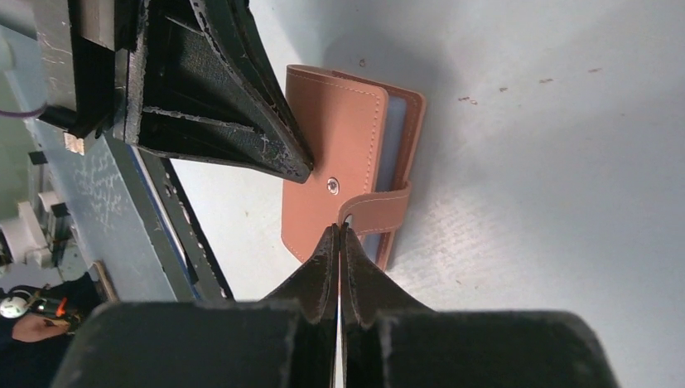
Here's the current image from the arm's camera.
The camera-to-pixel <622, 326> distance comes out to thirteen centimetres.
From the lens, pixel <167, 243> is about forty-one centimetres away.
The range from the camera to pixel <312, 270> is ten centimetres.
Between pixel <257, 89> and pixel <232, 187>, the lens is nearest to pixel <257, 89>.
